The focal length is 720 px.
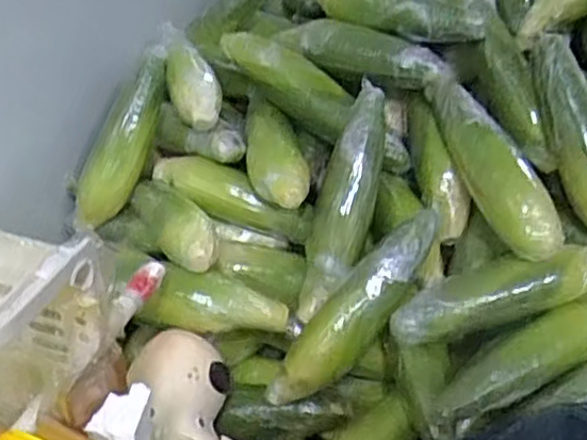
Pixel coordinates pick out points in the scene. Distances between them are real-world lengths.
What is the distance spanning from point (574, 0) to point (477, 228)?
0.326 meters

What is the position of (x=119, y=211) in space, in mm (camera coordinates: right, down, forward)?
(-225, -11, 929)

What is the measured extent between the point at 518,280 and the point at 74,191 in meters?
0.571

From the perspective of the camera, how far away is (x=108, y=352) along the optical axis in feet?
1.633

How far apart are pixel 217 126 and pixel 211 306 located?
0.813 feet

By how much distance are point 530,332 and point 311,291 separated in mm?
236

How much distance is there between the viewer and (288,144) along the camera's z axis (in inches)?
33.52

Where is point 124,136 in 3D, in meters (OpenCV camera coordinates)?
(-0.209, -0.102, 0.884)

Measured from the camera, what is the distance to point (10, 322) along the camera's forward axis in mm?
382

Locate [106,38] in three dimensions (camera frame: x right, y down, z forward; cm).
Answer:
(-39.5, -38.1, 151.2)

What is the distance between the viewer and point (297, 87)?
2.982 ft

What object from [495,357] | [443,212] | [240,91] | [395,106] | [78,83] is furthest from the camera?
[78,83]

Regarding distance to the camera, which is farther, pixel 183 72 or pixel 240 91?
pixel 240 91

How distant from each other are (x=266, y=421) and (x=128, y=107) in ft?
1.349

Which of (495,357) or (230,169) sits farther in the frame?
(230,169)

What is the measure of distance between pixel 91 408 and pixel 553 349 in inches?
18.36

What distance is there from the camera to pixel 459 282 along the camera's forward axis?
2.468 ft

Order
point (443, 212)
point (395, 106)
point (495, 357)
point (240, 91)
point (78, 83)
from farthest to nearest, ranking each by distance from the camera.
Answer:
point (78, 83) > point (240, 91) > point (395, 106) > point (443, 212) > point (495, 357)

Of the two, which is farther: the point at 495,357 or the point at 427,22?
the point at 427,22

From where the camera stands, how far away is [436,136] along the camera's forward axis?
32.70 inches

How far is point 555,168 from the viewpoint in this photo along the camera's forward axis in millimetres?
868

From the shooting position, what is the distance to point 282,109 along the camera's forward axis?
939 millimetres

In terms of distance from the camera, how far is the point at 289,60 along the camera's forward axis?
0.915 m
